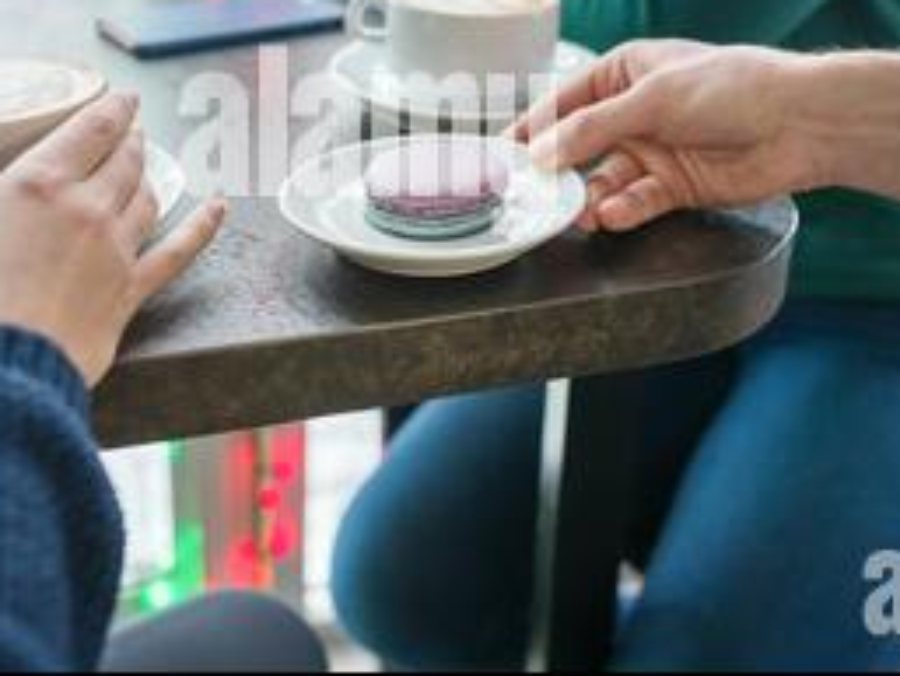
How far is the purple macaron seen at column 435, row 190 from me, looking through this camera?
That's 26.7 inches.
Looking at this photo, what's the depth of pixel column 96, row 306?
23.7 inches or so.
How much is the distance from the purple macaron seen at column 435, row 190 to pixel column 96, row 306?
approx 6.1 inches
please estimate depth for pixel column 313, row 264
Depth: 26.7 inches.
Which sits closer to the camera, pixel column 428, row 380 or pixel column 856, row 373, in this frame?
Pixel column 428, row 380 is closer to the camera.
